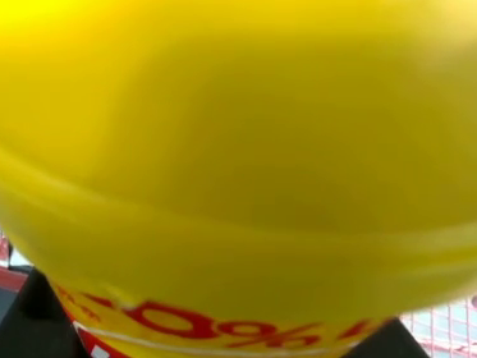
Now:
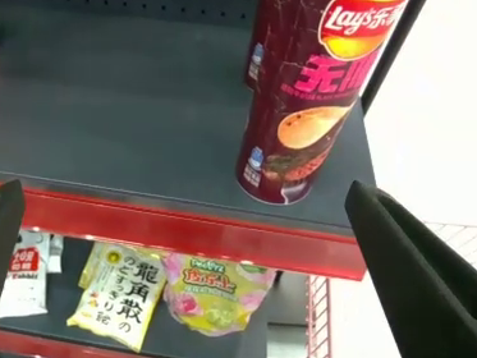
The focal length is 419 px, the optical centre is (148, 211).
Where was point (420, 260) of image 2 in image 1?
on the gripper
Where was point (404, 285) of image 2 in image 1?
on the gripper
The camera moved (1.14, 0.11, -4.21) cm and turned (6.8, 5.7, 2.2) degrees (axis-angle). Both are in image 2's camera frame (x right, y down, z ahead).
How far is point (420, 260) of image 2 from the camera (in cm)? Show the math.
Same point in image 1: it moves with the camera, so can't triangulate
Depth: about 8.8 cm
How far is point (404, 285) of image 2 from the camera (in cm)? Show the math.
Same point in image 1: it moves with the camera, so can't triangulate
Depth: about 9.2 cm
